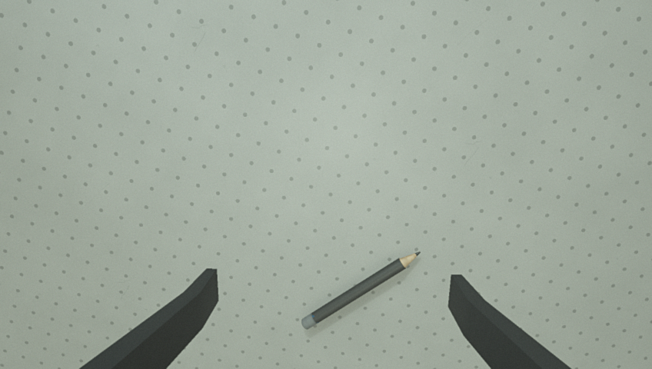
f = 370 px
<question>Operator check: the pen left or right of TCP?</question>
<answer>right</answer>
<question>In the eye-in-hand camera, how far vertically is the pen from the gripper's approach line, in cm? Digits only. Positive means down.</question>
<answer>6.0</answer>
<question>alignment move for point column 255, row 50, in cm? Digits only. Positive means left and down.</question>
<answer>(5.1, -10.8)</answer>
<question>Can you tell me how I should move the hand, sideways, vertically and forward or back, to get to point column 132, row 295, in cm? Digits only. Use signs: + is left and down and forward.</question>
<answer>(15.6, 7.1, 11.3)</answer>
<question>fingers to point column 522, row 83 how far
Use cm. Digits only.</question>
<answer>18.8</answer>
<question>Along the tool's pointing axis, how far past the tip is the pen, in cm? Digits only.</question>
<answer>10.6</answer>
